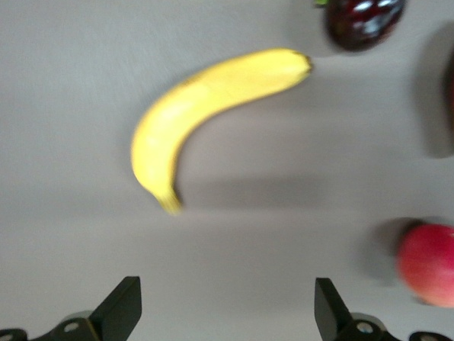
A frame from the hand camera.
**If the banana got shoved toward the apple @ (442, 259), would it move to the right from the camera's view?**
yes

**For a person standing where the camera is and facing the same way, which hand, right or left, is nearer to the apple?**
right

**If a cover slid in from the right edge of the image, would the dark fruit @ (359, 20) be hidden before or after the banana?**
before

